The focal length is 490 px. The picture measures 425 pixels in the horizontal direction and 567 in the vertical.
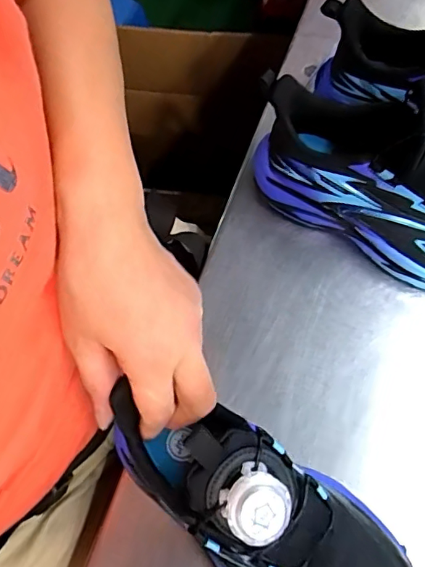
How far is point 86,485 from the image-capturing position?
15.40 inches

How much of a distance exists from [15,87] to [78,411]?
0.638ft

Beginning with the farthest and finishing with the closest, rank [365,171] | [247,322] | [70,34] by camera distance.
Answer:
[247,322], [365,171], [70,34]

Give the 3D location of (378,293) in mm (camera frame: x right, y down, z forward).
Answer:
(129, 5, 386)

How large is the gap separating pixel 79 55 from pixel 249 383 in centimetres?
24.7

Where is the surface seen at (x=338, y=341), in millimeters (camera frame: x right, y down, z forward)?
(94, 40, 374)

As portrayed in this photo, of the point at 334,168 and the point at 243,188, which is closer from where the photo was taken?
the point at 334,168

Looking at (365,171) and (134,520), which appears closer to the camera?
(365,171)

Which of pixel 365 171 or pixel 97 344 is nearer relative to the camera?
pixel 97 344

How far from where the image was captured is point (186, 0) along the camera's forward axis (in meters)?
1.491

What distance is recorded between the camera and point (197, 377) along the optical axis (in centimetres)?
27.0

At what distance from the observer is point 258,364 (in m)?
0.374

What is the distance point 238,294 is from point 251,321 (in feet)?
0.081

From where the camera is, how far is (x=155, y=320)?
25.4 centimetres

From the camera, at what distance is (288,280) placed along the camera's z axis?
0.396m

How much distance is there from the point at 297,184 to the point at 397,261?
95 millimetres

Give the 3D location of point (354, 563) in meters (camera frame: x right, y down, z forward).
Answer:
(0.076, 0.146, 0.285)

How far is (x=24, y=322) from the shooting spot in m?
0.230

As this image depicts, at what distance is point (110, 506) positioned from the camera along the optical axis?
40.8 centimetres

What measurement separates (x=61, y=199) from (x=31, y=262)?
0.144 ft

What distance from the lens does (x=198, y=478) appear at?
258 millimetres

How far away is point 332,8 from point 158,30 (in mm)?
535

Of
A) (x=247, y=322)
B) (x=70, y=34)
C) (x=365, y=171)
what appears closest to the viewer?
(x=70, y=34)
